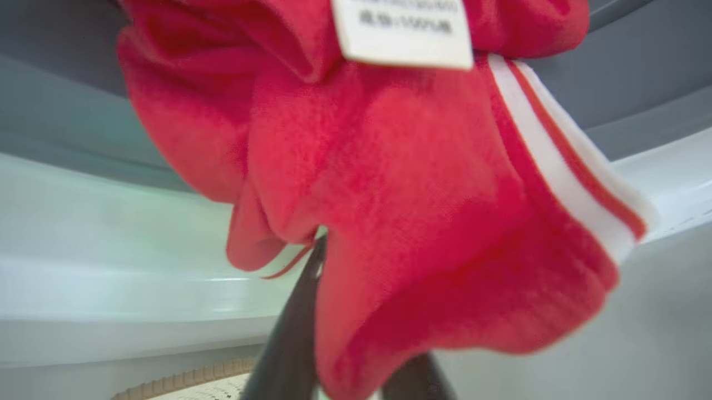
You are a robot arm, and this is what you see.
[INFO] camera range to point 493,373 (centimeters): 35.4
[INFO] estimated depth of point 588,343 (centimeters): 41.2
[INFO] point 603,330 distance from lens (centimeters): 43.1
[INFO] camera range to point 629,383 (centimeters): 39.0
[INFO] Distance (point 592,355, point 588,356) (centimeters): 1.0
